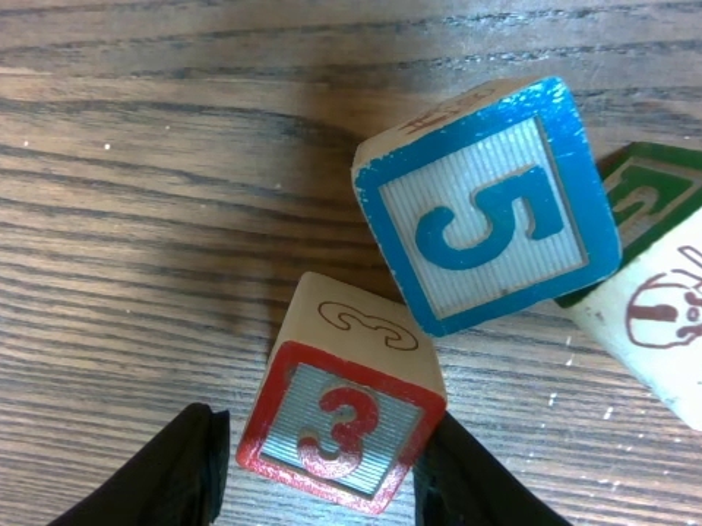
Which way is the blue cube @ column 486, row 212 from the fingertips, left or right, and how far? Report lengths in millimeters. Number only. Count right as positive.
+27

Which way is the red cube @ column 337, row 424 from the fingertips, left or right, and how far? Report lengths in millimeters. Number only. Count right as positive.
+7

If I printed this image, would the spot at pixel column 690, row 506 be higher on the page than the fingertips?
no

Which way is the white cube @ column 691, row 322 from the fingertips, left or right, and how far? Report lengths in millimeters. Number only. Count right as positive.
+57

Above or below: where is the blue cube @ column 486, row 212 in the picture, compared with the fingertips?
above

